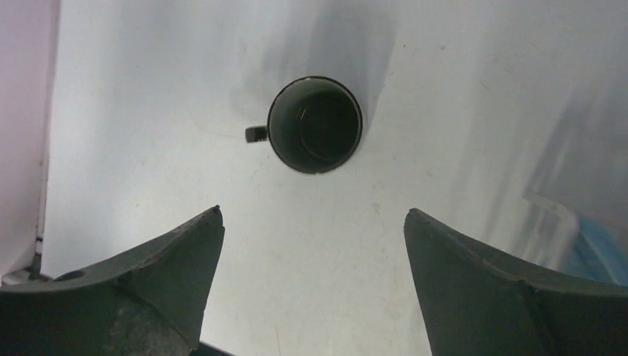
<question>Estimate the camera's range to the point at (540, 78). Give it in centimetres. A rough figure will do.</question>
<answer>Maybe 32 cm.</answer>
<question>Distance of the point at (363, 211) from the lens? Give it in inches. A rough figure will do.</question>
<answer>Approximately 15 in.</answer>
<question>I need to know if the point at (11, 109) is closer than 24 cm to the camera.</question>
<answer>no</answer>
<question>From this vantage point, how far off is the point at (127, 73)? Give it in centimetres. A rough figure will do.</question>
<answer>44 cm.</answer>
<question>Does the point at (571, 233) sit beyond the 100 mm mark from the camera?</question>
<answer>yes</answer>
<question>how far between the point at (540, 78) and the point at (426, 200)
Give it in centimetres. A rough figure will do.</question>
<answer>Somewhere around 17 cm.</answer>
